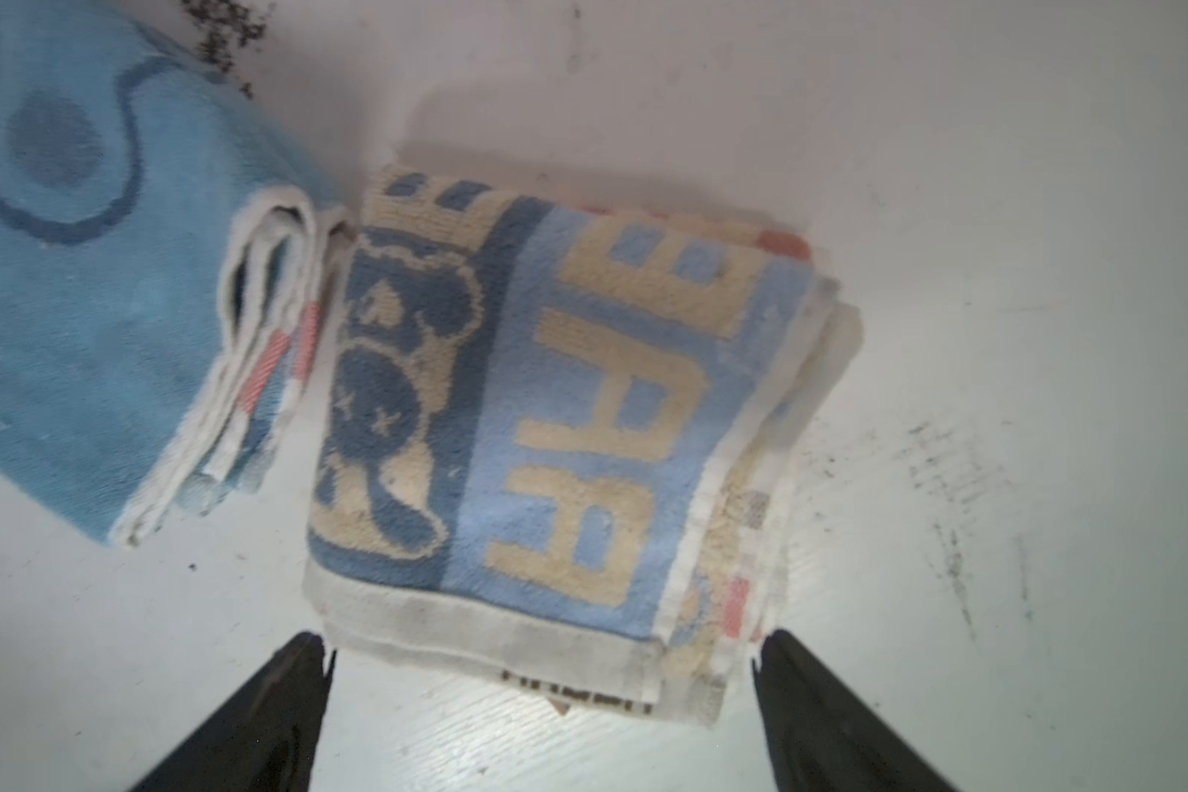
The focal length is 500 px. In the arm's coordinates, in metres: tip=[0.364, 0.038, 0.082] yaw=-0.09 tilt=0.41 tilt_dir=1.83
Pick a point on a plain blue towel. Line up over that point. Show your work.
Plain blue towel: pixel (42, 260)
Where the gripper would land: (569, 553)
Offset right in the image ≈ -0.158 m
Offset up in the image ≈ 0.076 m
Image right, in the arm's axes = (cos(yaw), sin(yaw)) = (cos(-0.09), sin(-0.09)) = (0.996, -0.090)
Image up, in the arm's axes = (-sin(yaw), cos(yaw)) = (0.090, 0.996)
Move = offset right × image right + offset up × image up = -0.158 × (0.996, -0.090) + 0.076 × (0.090, 0.996) = (-0.151, 0.090) m
New position = tip + move = (0.364, 0.038) + (-0.151, 0.090) = (0.213, 0.128) m
Distance to move = √((-0.151)² + 0.090²) = 0.176 m
Already lined up (within 0.02 m)? 0.176 ≥ 0.02, so no
